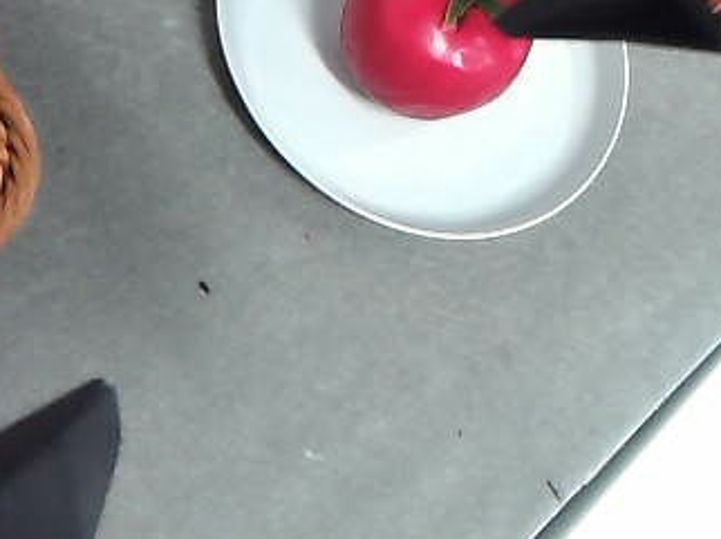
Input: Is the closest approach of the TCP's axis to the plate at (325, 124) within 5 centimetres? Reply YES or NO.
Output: NO
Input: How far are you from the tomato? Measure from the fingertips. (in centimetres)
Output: approximately 27.1 centimetres
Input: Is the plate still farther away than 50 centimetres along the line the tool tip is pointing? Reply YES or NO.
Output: NO
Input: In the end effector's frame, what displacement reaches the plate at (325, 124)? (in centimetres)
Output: 7.1 centimetres to the left, 6.1 centimetres down and 28.6 centimetres forward
